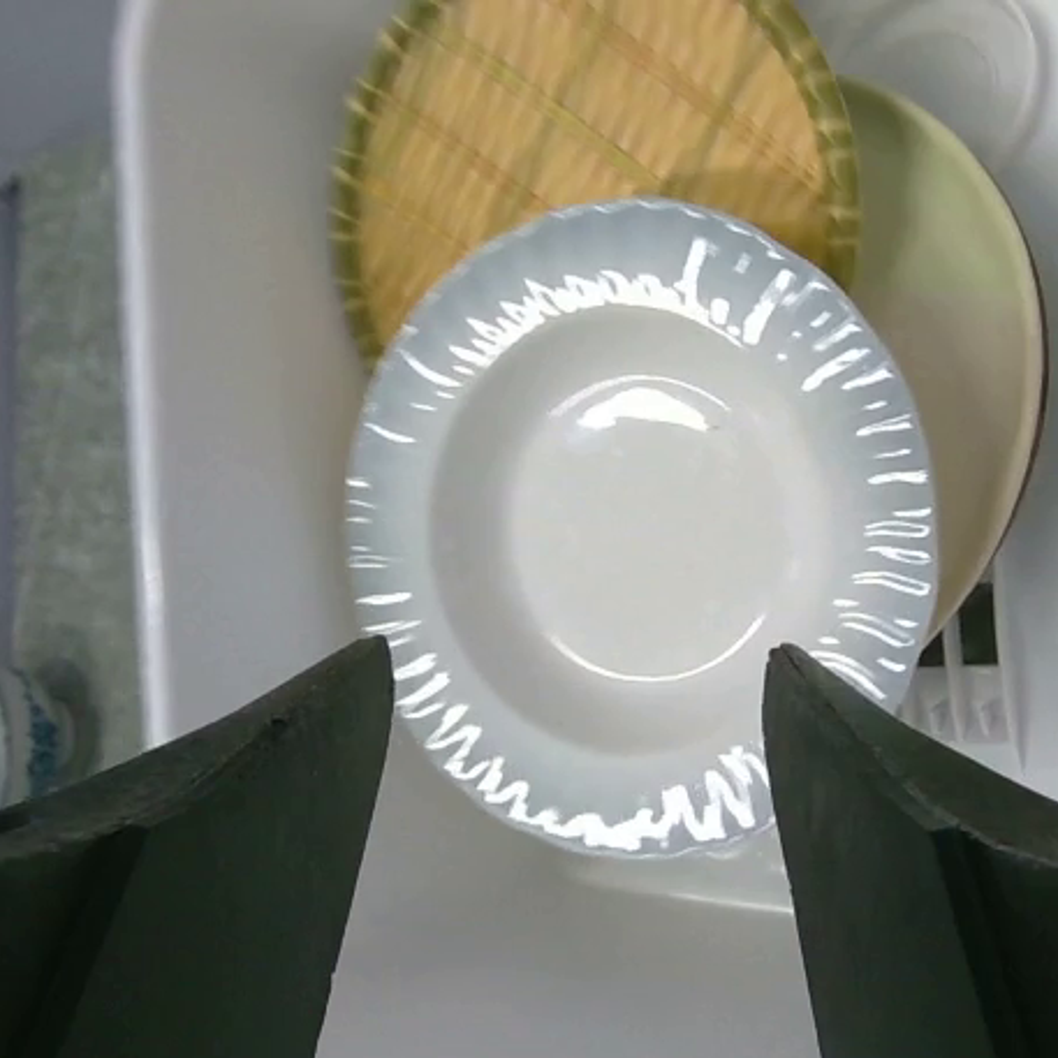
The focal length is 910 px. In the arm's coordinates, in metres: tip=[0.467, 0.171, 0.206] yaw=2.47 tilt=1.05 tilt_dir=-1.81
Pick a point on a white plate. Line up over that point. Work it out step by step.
White plate: pixel (640, 468)
Where the gripper would land: (914, 623)
Offset right in the picture: about -0.050 m
Offset up in the picture: about 0.045 m
Picture right, in the arm's axes = (cos(yaw), sin(yaw)) = (cos(2.47), sin(2.47)) = (-0.783, 0.622)
Picture up, in the arm's axes = (-sin(yaw), cos(yaw)) = (-0.622, -0.783)
Move = offset right * picture right + offset up * picture up = -0.050 * (-0.783, 0.622) + 0.045 * (-0.622, -0.783) = (0.011, -0.066) m
Target = tip + move = (0.467, 0.171) + (0.011, -0.066) = (0.478, 0.105) m
Length of the move = sqrt(0.011^2 + (-0.066)^2) = 0.067 m
Lined up before moving (within 0.02 m)? 0.067 >= 0.02, so no
